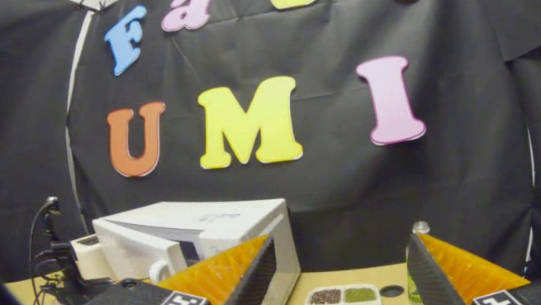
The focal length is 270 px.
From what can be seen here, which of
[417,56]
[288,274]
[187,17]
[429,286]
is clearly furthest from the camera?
[187,17]

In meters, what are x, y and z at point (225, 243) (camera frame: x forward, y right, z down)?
(0.412, -0.078, 0.166)

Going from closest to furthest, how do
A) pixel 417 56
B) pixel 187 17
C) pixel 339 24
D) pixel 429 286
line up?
1. pixel 429 286
2. pixel 417 56
3. pixel 339 24
4. pixel 187 17

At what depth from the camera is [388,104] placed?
2.473ft

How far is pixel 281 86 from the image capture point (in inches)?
34.96

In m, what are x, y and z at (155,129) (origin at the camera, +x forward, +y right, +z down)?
(0.997, -0.463, -0.094)

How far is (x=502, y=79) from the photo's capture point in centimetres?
60.1

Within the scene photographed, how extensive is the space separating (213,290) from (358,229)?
2.485ft

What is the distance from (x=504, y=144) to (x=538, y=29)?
17.45 inches

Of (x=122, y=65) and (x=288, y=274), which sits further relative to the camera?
(x=122, y=65)

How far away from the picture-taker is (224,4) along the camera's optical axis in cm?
97.6

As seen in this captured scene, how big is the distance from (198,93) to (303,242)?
2.287 feet

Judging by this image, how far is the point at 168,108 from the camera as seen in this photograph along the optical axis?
3.252 feet

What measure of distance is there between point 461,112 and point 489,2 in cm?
51.7

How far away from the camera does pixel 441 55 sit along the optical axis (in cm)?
70.0

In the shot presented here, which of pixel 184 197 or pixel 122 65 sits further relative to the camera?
pixel 122 65

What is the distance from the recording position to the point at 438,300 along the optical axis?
0.08 metres

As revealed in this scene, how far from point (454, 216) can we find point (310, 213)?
1.508 feet

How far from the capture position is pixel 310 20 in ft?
2.88

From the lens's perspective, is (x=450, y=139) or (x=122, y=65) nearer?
(x=450, y=139)

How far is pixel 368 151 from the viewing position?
76.5 cm

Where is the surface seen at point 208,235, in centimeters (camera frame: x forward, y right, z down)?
(42.5, -10.9, 15.7)

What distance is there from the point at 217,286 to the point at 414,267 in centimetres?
10.5
